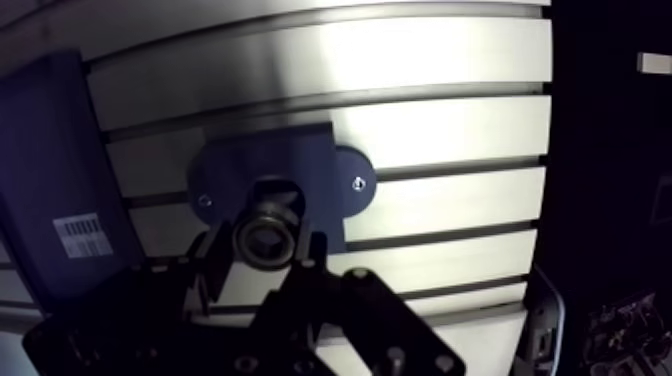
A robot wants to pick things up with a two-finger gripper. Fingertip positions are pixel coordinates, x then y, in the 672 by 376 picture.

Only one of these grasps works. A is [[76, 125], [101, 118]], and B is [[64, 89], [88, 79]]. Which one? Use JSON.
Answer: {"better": "B", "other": "slips"}

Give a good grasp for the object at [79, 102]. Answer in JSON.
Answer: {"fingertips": [[62, 92], [92, 82]]}

